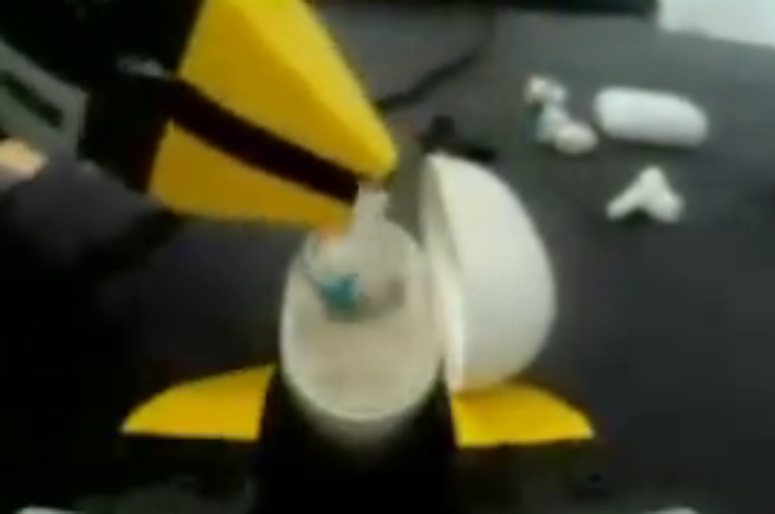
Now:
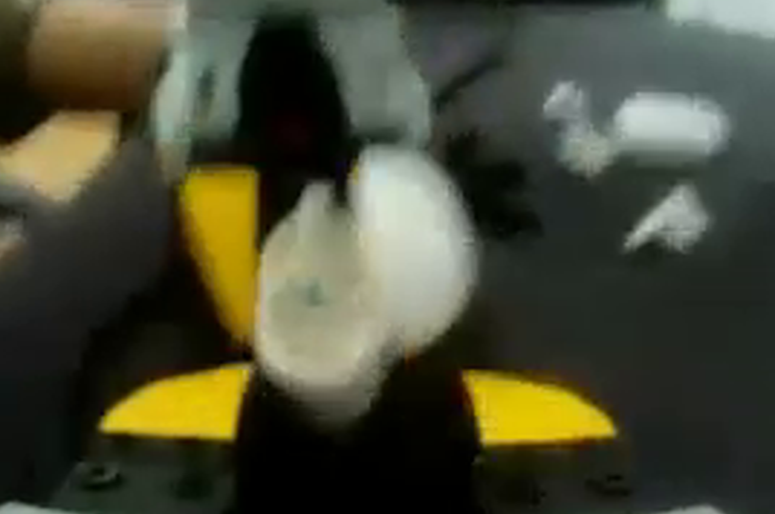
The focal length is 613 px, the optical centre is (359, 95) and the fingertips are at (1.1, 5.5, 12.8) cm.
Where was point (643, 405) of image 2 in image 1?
[622, 403]
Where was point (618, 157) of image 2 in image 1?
[599, 138]
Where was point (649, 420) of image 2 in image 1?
[628, 419]
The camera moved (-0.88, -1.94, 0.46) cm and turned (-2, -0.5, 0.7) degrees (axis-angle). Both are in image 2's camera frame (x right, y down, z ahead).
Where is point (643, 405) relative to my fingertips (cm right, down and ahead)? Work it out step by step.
Same point in image 1: (622, 403)
Lens distortion: too large to triangulate
Estimated depth ≈ 13.9 cm
Right of the camera ≈ 7.8 cm
Down from the camera ≈ 8.5 cm
From the fingertips = (right, down, depth) − fingertips = (7.8, 8.5, 13.9) − (1.1, 5.5, 12.8) = (6.7, 3.0, 1.1) cm
Between the fingers? no
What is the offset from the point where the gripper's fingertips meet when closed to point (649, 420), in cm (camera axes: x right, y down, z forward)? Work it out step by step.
Same point in image 1: (628, 419)
Lens distortion: too large to triangulate
Estimated depth ≈ 13.4 cm
Right of the camera ≈ 7.8 cm
Down from the camera ≈ 8.7 cm
From the fingertips = (right, down, depth) − fingertips = (7.8, 8.7, 13.4) − (1.1, 5.5, 12.8) = (6.7, 3.2, 0.6) cm
Between the fingers? no
